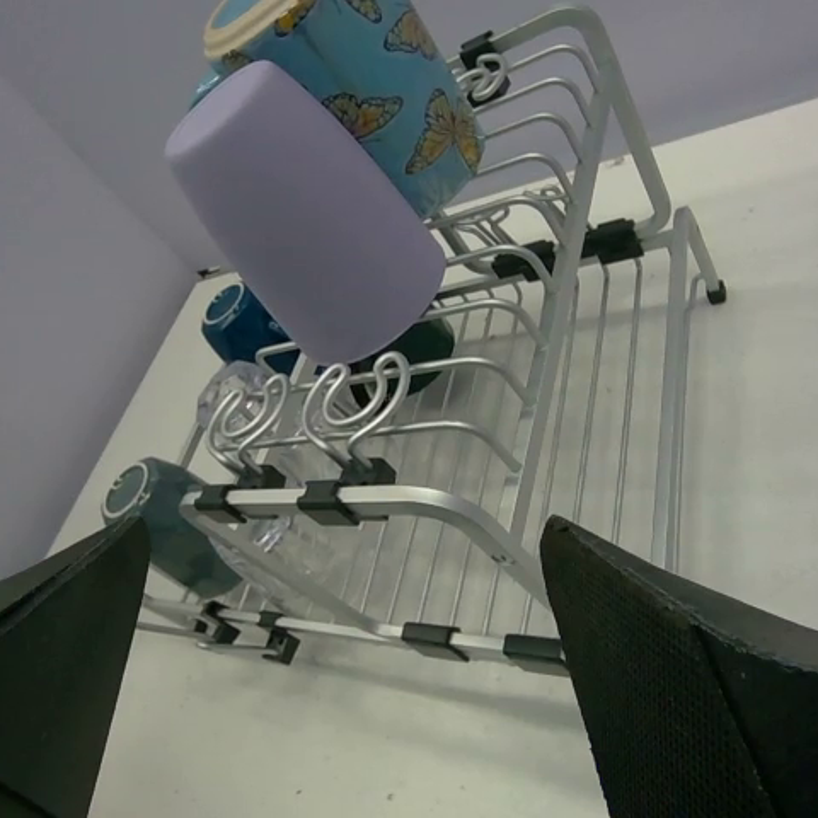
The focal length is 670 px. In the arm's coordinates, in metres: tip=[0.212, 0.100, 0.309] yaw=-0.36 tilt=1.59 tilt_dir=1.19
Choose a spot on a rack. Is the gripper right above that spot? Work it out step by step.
Rack: pixel (525, 430)
Spot straight below the gripper: (692, 776)
Offset right in the picture ≈ 0.015 m, after correcting for the viewing angle (in raw pixels, the point is left of the landing spot)
Offset up in the picture ≈ 0.078 m
Picture right, in the arm's axes = (cos(yaw), sin(yaw)) = (cos(-0.36), sin(-0.36)) = (0.936, -0.352)
Picture up, in the arm's axes = (-sin(yaw), cos(yaw)) = (0.352, 0.936)
Move = offset right * picture right + offset up * picture up = 0.015 * (0.936, -0.352) + 0.078 * (0.352, 0.936) = (0.041, 0.068) m
Goal = tip + move = (0.212, 0.100) + (0.041, 0.068) = (0.253, 0.168) m
Distance to move = sqrt(0.041^2 + 0.068^2) = 0.079 m
Lined up (within 0.02 m)? 0.079 >= 0.02, so no
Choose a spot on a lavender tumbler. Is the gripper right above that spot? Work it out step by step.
Lavender tumbler: pixel (297, 205)
Spot straight below the gripper: (692, 776)
Offset right in the picture ≈ -0.017 m
Offset up in the picture ≈ 0.130 m
Picture right, in the arm's axes = (cos(yaw), sin(yaw)) = (cos(-0.36), sin(-0.36)) = (0.936, -0.352)
Picture up, in the arm's axes = (-sin(yaw), cos(yaw)) = (0.352, 0.936)
Move = offset right * picture right + offset up * picture up = -0.017 * (0.936, -0.352) + 0.130 * (0.352, 0.936) = (0.030, 0.128) m
Goal = tip + move = (0.212, 0.100) + (0.030, 0.128) = (0.242, 0.228) m
Distance to move = sqrt(0.030^2 + 0.128^2) = 0.131 m
Lined up (within 0.02 m)? 0.131 >= 0.02, so no
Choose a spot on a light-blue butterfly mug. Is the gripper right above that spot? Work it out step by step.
Light-blue butterfly mug: pixel (365, 58)
Spot straight below the gripper: (692, 776)
Offset right in the picture ≈ 0.017 m, after correcting for the viewing angle (in raw pixels, the point is left of the landing spot)
Offset up in the picture ≈ 0.198 m
Picture right, in the arm's axes = (cos(yaw), sin(yaw)) = (cos(-0.36), sin(-0.36)) = (0.936, -0.352)
Picture up, in the arm's axes = (-sin(yaw), cos(yaw)) = (0.352, 0.936)
Move = offset right * picture right + offset up * picture up = 0.017 * (0.936, -0.352) + 0.198 * (0.352, 0.936) = (0.086, 0.179) m
Goal = tip + move = (0.212, 0.100) + (0.086, 0.179) = (0.298, 0.279) m
Distance to move = sqrt(0.086^2 + 0.179^2) = 0.199 m
Lined up (within 0.02 m)? 0.199 >= 0.02, so no
